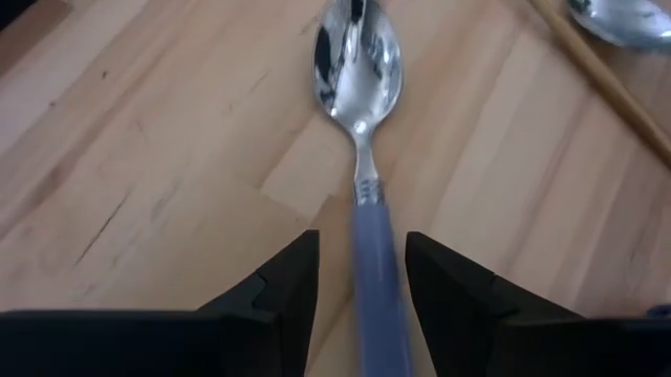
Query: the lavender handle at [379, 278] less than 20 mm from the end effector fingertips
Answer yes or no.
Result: yes
